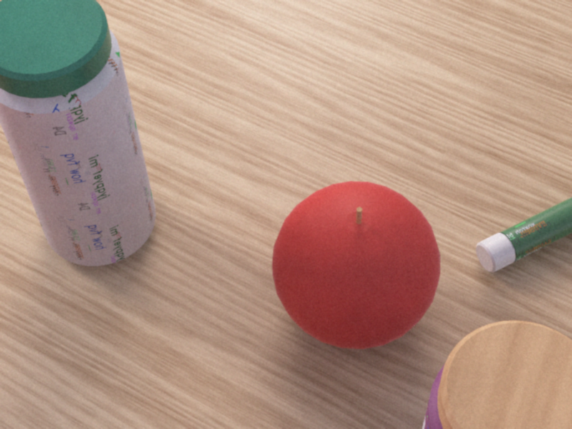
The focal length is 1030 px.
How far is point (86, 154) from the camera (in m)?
0.463
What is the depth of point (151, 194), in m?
0.540
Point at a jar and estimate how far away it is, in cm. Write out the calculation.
Pixel: (74, 129)
Opposite edges: (8, 142), (133, 114)
Apparent span = √((133 − 8)² + (142 − 114)²) = 128 px
Physical span ≈ 5.8 cm
Distance from the camera = focal length × physical span / apparent span = 1030 × 5.8 / 128 = 46.7 cm
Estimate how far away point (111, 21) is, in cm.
64.5
